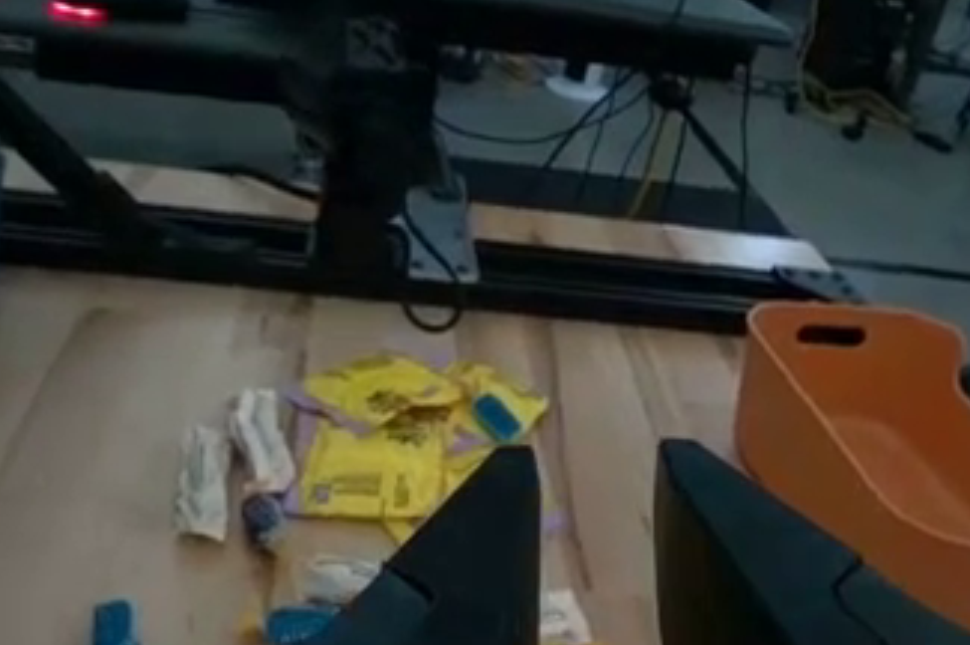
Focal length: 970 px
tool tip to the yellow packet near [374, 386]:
438 mm
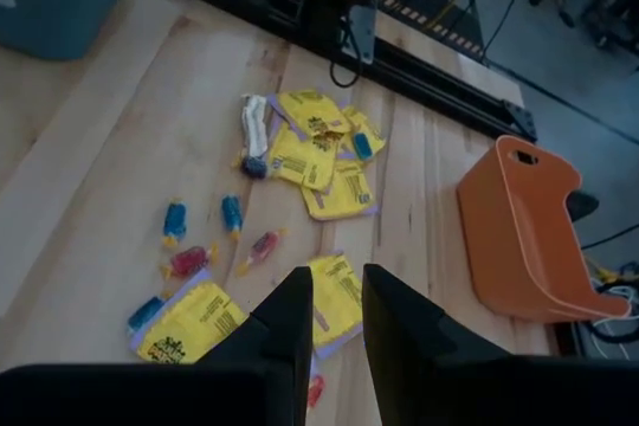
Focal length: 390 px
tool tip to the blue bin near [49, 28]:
351 mm
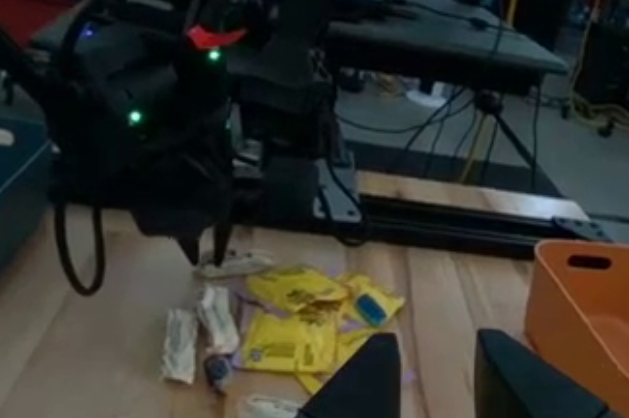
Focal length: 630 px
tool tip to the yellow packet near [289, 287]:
435 mm
